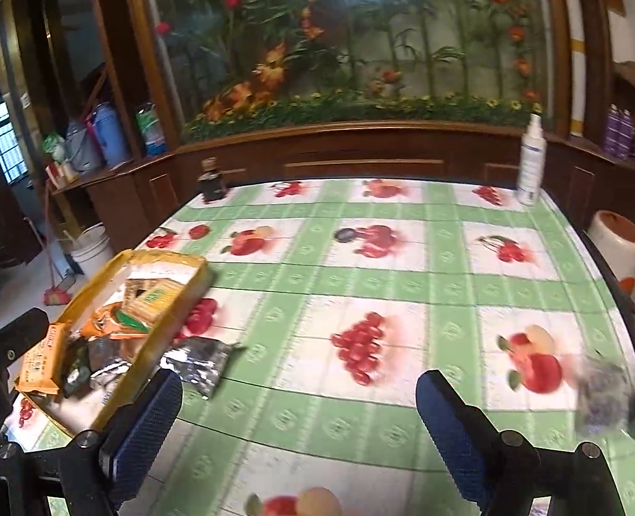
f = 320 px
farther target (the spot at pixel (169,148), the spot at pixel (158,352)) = The spot at pixel (169,148).
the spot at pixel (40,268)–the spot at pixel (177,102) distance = 2.4 m.
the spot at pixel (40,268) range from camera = 2.3 m.
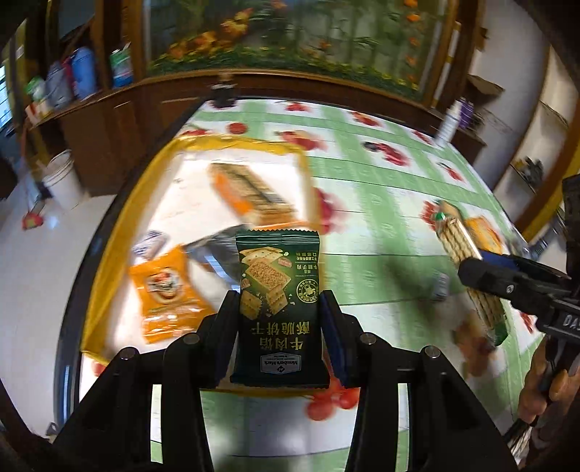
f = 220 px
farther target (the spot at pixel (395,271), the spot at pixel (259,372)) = The spot at pixel (395,271).
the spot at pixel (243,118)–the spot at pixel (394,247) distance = 0.4 m.
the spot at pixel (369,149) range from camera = 0.4 m.
